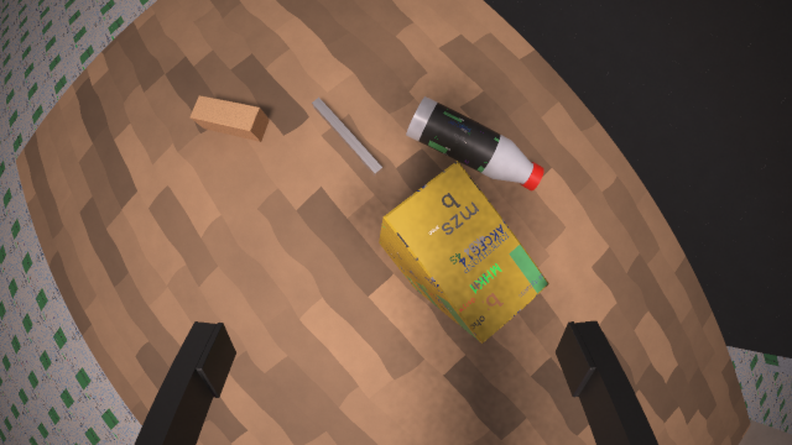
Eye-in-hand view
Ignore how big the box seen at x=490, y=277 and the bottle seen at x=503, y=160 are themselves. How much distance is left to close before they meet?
82 mm
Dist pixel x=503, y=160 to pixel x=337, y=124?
181 mm
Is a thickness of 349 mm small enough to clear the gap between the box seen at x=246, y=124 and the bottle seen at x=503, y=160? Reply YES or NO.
NO
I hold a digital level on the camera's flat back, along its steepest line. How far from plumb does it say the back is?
84 deg
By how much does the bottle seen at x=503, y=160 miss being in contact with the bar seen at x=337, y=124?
42 mm
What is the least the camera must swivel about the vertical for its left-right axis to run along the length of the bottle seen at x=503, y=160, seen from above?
26 deg
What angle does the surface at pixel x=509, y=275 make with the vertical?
90 deg
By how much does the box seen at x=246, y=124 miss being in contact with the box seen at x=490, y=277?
178 mm
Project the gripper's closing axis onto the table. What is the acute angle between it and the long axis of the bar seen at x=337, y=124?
49 deg
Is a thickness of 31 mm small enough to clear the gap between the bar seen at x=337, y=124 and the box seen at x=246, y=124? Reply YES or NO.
YES
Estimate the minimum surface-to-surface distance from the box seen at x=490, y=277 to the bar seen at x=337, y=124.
60 mm
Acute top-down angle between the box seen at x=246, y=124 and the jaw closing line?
16 deg
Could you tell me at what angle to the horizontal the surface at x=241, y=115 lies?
0 deg
